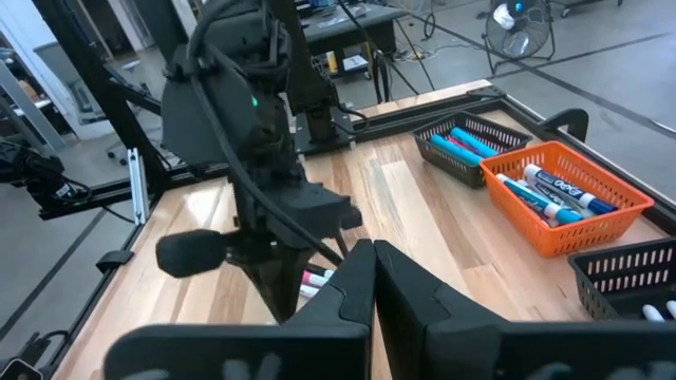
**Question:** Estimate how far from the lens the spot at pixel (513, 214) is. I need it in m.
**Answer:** About 0.415 meters.

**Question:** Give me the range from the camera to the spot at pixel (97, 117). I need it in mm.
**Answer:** About 2989 millimeters.

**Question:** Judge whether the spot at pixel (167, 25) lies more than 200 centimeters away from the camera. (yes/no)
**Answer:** Yes.

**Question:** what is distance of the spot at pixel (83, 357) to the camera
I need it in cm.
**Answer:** About 41.4 centimeters.

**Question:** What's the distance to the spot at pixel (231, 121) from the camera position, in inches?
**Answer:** About 8.3 inches.

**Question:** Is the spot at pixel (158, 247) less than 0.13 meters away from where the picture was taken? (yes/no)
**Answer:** No.

